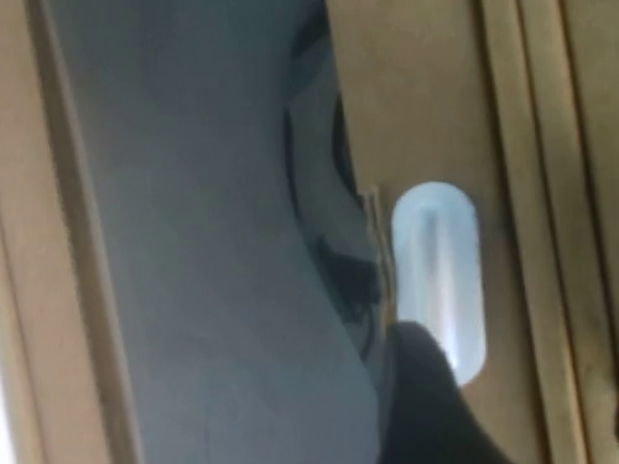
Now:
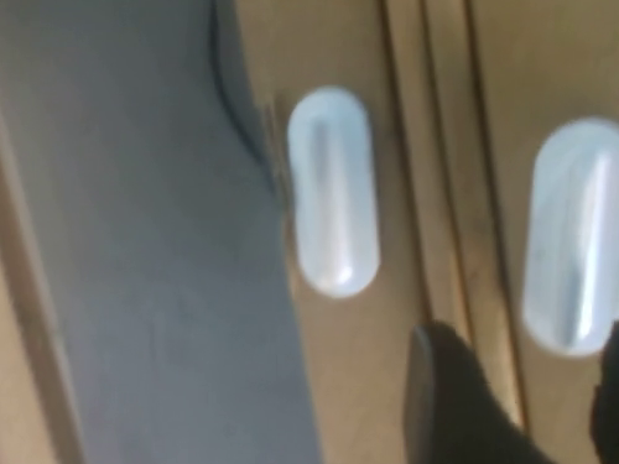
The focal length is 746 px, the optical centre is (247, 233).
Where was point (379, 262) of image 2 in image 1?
[486, 354]
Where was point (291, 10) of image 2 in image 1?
[402, 109]
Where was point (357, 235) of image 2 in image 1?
[464, 325]
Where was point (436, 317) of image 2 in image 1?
[544, 411]
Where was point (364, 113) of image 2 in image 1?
[472, 207]
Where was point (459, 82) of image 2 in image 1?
[571, 180]
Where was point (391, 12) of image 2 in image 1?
[502, 113]
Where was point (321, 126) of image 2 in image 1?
[430, 218]
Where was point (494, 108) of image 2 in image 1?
[606, 206]
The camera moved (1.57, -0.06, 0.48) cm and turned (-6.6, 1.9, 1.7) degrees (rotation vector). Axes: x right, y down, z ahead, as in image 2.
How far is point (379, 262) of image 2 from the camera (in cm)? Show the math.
Same point in image 1: (486, 354)
Lens distortion: small
Without the rotation = (486, 354) rotated by (6.6, -1.9, -1.7) degrees = (459, 260)
Parallax in x = 459 - 379 = 80 px
Pixels from centre = 459 - 247 = 212 px
Depth = (focal length × move right - pixels from centre × move ahead) / parallax = (746 × 1.57 - 212 × 0.48) / 80 = (1171.22 - 101.76) / 80 = 1069.46 / 80 = 13.4 cm
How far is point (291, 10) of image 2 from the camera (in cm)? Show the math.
Same point in image 1: (402, 109)
Lens distortion: small
Without the rotation = (402, 109) rotated by (6.6, -1.9, -1.7) degrees = (375, 15)
Parallax in x = 375 - 291 = 84 px
Pixels from centre = 375 - 247 = 128 px
Depth = (focal length × move right - pixels from centre × move ahead) / parallax = (746 × 1.57 - 128 × 0.48) / 84 = (1171.22 - 61.44) / 84 = 1109.78 / 84 = 13.2 cm
